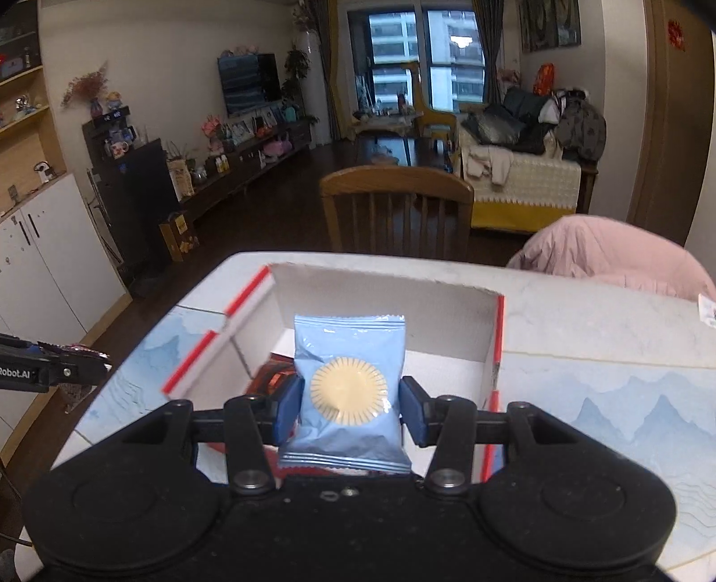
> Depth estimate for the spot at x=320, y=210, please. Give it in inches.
101.6 inches from the camera.
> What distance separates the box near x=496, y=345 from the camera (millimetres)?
Somewhere near 268 millimetres.
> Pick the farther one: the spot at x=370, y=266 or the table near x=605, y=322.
The spot at x=370, y=266, by depth.
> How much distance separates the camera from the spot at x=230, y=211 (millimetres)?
Looks like 2803 millimetres.
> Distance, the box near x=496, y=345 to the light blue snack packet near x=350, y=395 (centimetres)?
Approximately 18.3 centimetres.
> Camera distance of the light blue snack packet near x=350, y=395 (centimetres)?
It's about 13.4 centimetres away.
